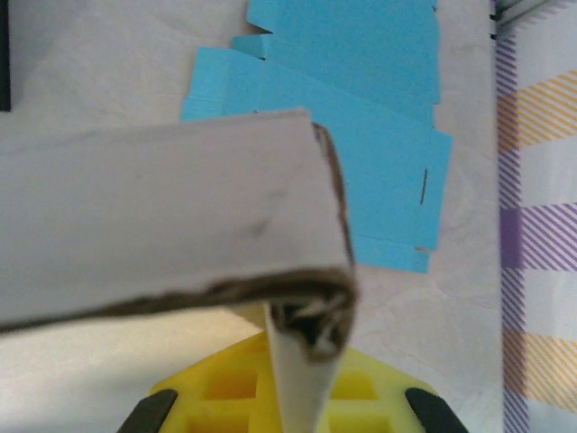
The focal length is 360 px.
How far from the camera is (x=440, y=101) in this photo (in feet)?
1.397

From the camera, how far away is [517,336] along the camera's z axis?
19.82 inches

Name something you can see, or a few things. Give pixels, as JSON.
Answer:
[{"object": "box", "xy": [162, 207]}]

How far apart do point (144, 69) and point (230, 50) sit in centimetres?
7.0

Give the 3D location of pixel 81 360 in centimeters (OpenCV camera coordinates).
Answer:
(-14.4, 10.1, 24.9)

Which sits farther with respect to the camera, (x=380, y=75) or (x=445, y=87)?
(x=445, y=87)

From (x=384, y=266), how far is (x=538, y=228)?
0.285 metres

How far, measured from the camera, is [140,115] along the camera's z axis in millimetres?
276

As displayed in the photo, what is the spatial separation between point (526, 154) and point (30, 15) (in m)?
0.593

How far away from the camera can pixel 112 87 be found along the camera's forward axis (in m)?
0.269

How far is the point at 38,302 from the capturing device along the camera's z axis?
0.149 metres

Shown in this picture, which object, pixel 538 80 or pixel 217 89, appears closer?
pixel 217 89

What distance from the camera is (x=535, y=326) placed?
0.483 metres

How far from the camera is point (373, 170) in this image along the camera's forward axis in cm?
34.9

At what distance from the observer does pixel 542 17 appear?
500 millimetres

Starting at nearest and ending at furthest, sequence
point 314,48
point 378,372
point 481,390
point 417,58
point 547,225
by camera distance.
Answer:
1. point 378,372
2. point 314,48
3. point 417,58
4. point 481,390
5. point 547,225

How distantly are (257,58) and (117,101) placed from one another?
0.385ft

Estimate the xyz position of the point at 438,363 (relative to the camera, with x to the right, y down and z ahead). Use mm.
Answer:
(174, 165, 398)
